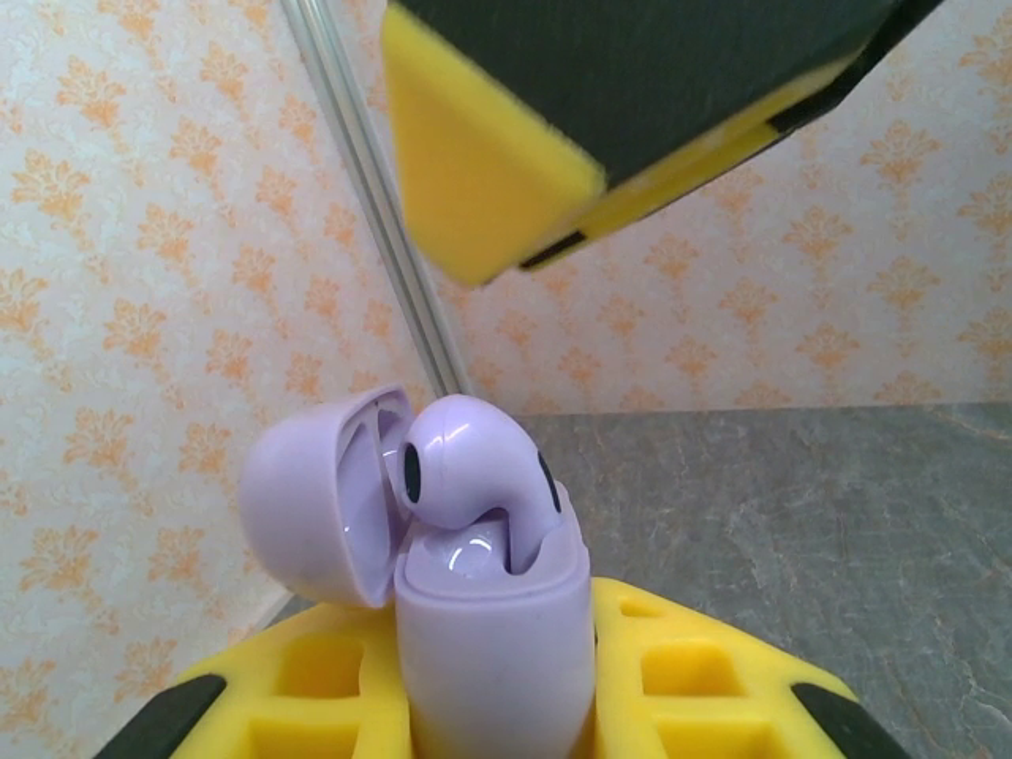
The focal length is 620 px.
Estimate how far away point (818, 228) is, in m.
0.595
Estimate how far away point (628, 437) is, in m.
0.675
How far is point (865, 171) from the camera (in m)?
0.554
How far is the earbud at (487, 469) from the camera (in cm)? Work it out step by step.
Real size ≈ 1.5 cm
Endpoints: (454, 528), (515, 423)
Size in the image = √((515 - 454)² + (528 - 423)²) = 121 px
Depth = focal length × real size / size in the image = 620 × 1.5 / 121 = 7.7 cm
